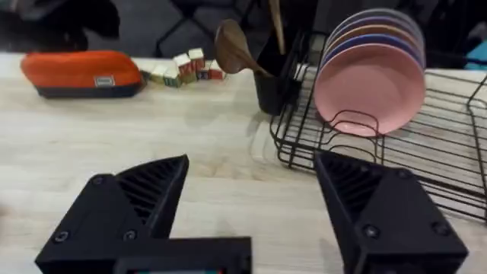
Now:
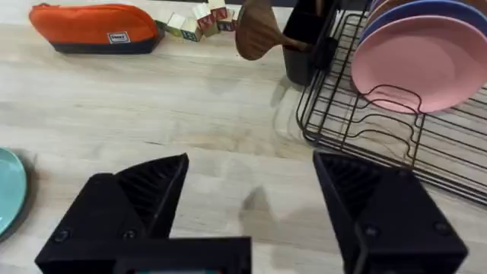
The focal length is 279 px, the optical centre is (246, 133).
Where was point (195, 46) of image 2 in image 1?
[175, 91]
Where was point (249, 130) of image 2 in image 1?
[226, 157]
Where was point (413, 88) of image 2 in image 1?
[369, 112]
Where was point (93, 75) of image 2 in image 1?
[74, 116]
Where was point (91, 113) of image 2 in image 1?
[67, 149]
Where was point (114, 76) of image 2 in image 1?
[95, 116]
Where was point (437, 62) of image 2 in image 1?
[383, 86]
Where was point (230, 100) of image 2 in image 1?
[207, 133]
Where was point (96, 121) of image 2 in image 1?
[70, 155]
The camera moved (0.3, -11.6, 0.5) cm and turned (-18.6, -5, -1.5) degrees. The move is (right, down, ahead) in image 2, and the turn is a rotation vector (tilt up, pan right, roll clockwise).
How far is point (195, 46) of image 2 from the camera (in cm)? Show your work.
In image 1: (175, 91)
Lens distortion: small
With the camera's turn undone = (175, 91) rotated by (18.6, 5, 1.5) degrees = (197, -10)
Parallax in y = -10 - 46 = -56 px
Pixels from centre = -10 - 133 = -143 px
Depth = (focal length * move down - pixels from centre * move ahead) / parallax = (279 * (-11.6) - (-143) * 0.5) / (-56) = (-3236.4 - (-71.5)) / (-56) = -3164.9 / (-56) = 56.5 cm
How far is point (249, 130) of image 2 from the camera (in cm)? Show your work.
In image 1: (226, 157)
Lens distortion: small
With the camera's turn undone = (226, 157) rotated by (18.6, 5, 1.5) degrees = (251, 65)
Parallax in y = 65 - 130 = -65 px
Pixels from centre = 65 - 133 = -68 px
Depth = (focal length * move down - pixels from centre * move ahead) / parallax = (279 * (-11.6) - (-68) * 0.5) / (-65) = (-3236.4 - (-34)) / (-65) = -3202.4 / (-65) = 49.3 cm
